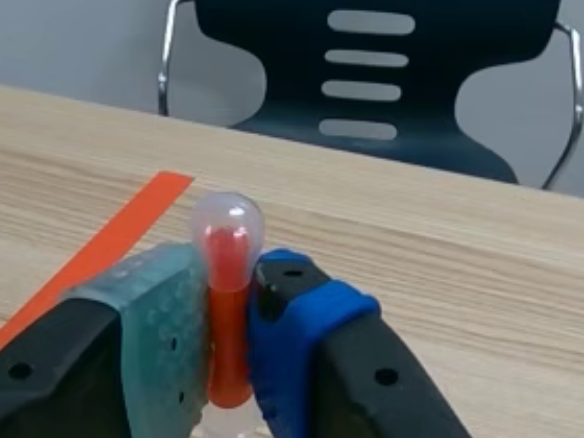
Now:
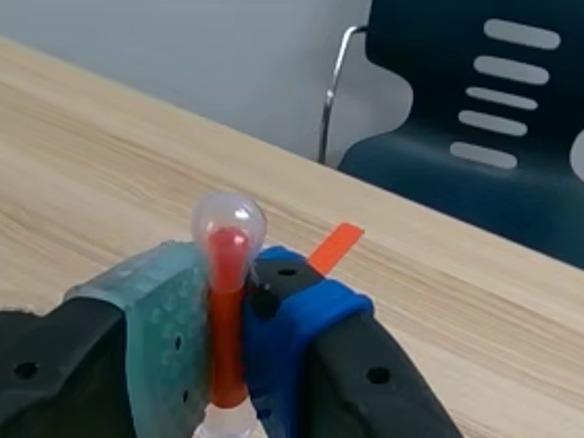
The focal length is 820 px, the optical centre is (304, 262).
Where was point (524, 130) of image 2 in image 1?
[398, 93]
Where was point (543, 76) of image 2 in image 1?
[408, 23]
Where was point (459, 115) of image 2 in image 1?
[323, 87]
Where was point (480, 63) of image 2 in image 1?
[335, 19]
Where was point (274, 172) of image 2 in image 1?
[60, 128]
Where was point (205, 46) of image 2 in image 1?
[10, 52]
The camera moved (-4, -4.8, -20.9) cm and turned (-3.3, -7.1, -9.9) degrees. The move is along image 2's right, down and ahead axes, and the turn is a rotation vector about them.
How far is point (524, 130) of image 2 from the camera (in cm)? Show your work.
In image 1: (398, 93)
Lens distortion: small
Corrected for the turn = (398, 93) rotated by (3.3, 7.1, 9.9) degrees = (538, 67)
Disparity in y = 67 - 130 = -63 px
Pixels from centre = 67 - 262 = -195 px
Depth = (focal length · move down - pixels from centre · move ahead) / disparity = (820 · (-4.8) - (-195) · (-20.9)) / (-63) = (-3936 - 4075.5) / (-63) = -8011.5 / (-63) = 127.2 cm
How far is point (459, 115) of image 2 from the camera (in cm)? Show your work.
In image 1: (323, 87)
Lens distortion: small
Corrected for the turn = (323, 87) rotated by (3.3, 7.1, 9.9) degrees = (461, 49)
Disparity in y = 49 - 115 = -66 px
Pixels from centre = 49 - 262 = -213 px
Depth = (focal length · move down - pixels from centre · move ahead) / disparity = (820 · (-4.8) - (-213) · (-20.9)) / (-66) = (-3936 - 4451.7) / (-66) = -8387.7 / (-66) = 127.1 cm
